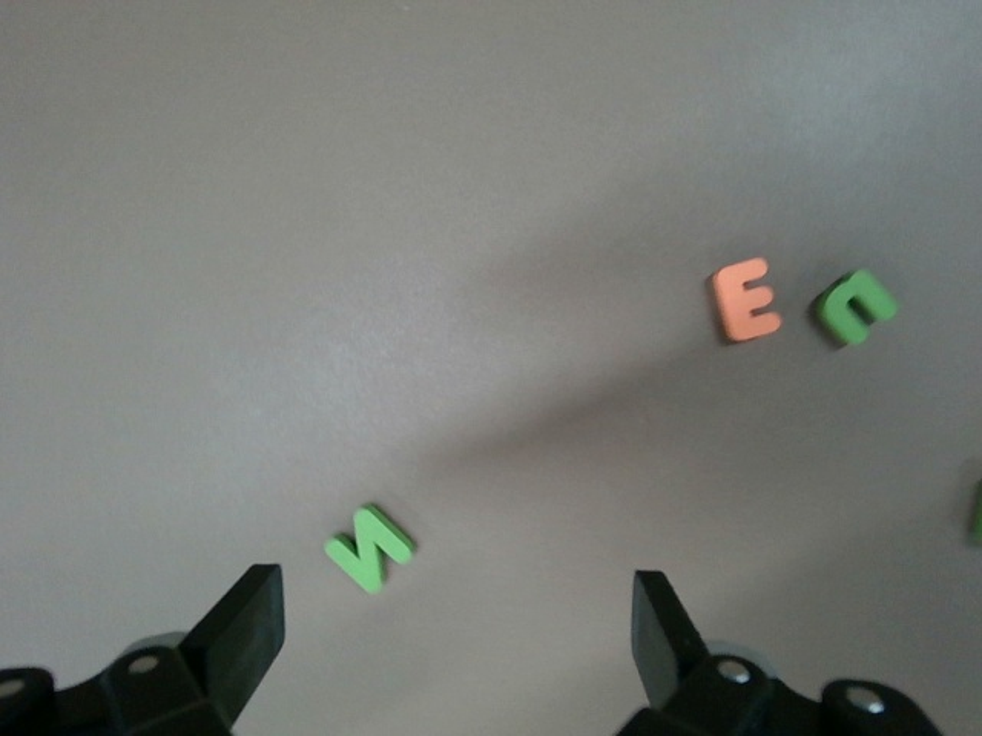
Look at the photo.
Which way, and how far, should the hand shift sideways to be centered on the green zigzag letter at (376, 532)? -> left: 4.4 cm
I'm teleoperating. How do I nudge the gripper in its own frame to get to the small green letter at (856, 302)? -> right: 16.1 cm; up: 8.5 cm; forward: 9.1 cm
